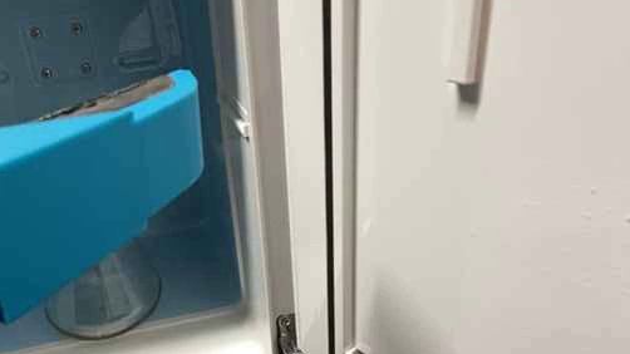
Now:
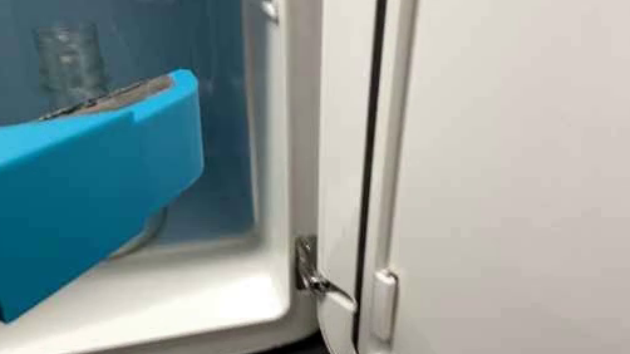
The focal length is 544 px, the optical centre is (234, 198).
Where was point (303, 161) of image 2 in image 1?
[277, 249]
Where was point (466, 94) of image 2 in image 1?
[400, 205]
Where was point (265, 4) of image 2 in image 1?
[238, 123]
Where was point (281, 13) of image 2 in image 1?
[250, 129]
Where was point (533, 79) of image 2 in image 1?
[448, 198]
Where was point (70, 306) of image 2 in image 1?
out of view
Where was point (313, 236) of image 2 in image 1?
[291, 314]
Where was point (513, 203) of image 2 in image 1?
[446, 295]
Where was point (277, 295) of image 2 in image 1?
out of view
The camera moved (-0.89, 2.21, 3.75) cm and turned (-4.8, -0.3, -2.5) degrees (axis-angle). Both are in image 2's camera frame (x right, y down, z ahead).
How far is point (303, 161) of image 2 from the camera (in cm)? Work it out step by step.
Match in image 1: (277, 249)
Lens distortion: small
With the camera's turn undone = (277, 249) rotated by (4.8, 0.3, 2.5) degrees = (278, 205)
Parallax in y = 205 - 161 = 44 px
Pixels from centre = 205 - 198 = 7 px
Depth = (focal length * move down - pixels from centre * move ahead) / parallax = (544 * 2.21 - 7 * 3.75) / 44 = (1202.24 - 26.25) / 44 = 1175.99 / 44 = 26.7 cm
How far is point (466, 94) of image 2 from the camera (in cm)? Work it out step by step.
Match in image 1: (400, 205)
Lens distortion: small
With the camera's turn undone = (400, 205) rotated by (4.8, 0.3, 2.5) degrees = (404, 167)
Parallax in y = 167 - 94 = 73 px
Pixels from centre = 167 - 198 = -31 px
Depth = (focal length * move down - pixels from centre * move ahead) / parallax = (544 * 2.21 - (-31) * 3.75) / 73 = (1202.24 - (-116.25)) / 73 = 1318.49 / 73 = 18.1 cm
